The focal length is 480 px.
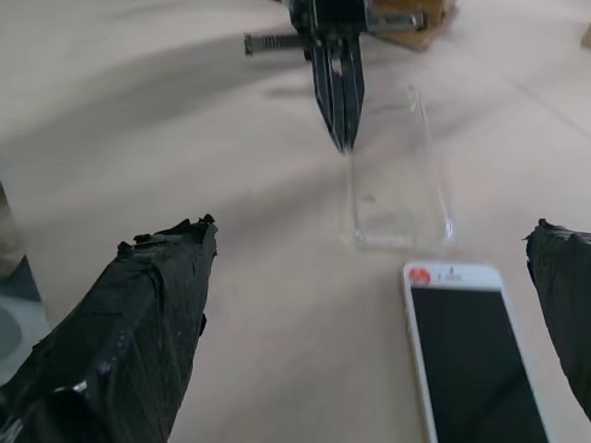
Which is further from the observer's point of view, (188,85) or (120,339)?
(188,85)

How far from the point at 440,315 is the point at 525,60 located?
11.79 inches

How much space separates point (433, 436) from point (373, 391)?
0.03 metres

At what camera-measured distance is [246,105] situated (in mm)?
335

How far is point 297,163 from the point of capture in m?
0.30

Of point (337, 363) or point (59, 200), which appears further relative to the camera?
point (59, 200)

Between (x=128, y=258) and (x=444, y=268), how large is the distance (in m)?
0.19

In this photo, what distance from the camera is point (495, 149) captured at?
0.32 metres

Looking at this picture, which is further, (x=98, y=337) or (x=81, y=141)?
(x=81, y=141)

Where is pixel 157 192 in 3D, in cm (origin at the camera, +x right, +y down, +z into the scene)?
(-7.9, -1.7, 27.6)

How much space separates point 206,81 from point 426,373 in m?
0.26

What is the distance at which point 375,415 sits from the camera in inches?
7.77

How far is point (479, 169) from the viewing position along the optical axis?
0.982 ft

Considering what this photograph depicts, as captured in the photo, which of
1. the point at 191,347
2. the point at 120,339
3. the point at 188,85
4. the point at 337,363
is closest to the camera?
the point at 120,339

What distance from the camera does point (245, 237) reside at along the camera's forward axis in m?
0.26

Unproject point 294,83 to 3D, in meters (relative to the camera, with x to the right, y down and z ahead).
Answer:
(0.000, -0.104, 0.356)

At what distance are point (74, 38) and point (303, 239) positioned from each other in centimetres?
26.8

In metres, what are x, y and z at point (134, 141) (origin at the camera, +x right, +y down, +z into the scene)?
(-0.102, -0.051, 0.305)

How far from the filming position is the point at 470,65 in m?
0.40

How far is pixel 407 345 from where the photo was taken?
0.722ft

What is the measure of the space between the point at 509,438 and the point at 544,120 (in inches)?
9.90

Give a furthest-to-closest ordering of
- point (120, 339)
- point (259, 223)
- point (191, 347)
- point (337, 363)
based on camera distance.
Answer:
point (259, 223)
point (337, 363)
point (191, 347)
point (120, 339)

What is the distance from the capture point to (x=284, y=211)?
27.2cm
